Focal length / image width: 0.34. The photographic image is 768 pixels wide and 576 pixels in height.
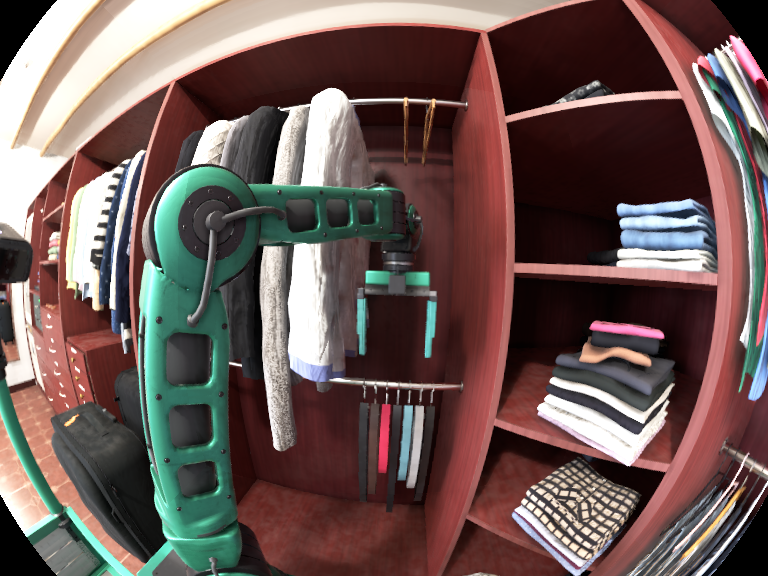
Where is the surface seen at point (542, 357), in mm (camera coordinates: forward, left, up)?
(908, -644, -282)

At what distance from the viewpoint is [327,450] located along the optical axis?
116.0 centimetres

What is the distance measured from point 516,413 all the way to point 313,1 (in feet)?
6.259

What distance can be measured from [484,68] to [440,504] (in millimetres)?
1472

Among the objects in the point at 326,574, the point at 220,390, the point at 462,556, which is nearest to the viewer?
the point at 220,390

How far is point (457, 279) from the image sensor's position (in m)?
0.966

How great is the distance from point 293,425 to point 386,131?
120.4cm

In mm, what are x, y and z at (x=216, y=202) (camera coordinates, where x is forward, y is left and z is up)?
(172, 133, 68)

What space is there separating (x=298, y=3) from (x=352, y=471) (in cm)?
251.5

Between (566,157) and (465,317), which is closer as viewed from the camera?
(566,157)

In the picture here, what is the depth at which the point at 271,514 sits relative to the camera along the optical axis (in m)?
0.954

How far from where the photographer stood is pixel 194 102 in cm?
66.4

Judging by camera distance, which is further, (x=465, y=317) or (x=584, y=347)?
(x=465, y=317)

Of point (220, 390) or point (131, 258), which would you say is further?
point (131, 258)

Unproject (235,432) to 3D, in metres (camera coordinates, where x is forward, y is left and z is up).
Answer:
(1.094, 0.789, -0.768)

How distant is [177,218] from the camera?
0.148 meters

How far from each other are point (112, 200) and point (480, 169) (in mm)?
1324

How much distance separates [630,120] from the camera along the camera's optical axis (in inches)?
11.41

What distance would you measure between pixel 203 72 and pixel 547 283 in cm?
164.0

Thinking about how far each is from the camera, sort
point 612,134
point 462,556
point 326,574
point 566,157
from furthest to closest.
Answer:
point 462,556, point 326,574, point 566,157, point 612,134

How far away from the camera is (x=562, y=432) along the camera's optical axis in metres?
0.395

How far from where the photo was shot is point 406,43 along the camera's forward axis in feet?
1.766

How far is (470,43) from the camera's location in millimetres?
502
